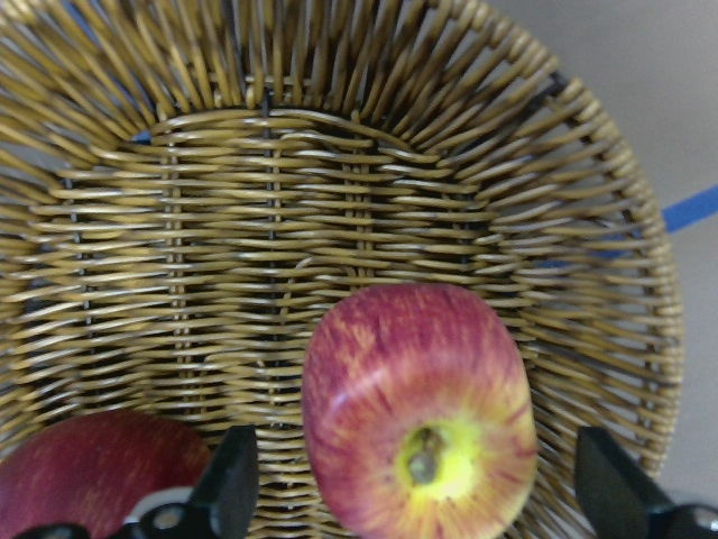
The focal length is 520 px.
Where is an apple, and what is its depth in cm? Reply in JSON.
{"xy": [420, 429], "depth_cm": 12.8}
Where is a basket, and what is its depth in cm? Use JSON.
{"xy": [220, 167], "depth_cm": 17.1}
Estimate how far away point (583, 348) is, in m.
0.18
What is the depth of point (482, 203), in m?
0.18
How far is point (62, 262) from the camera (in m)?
0.17
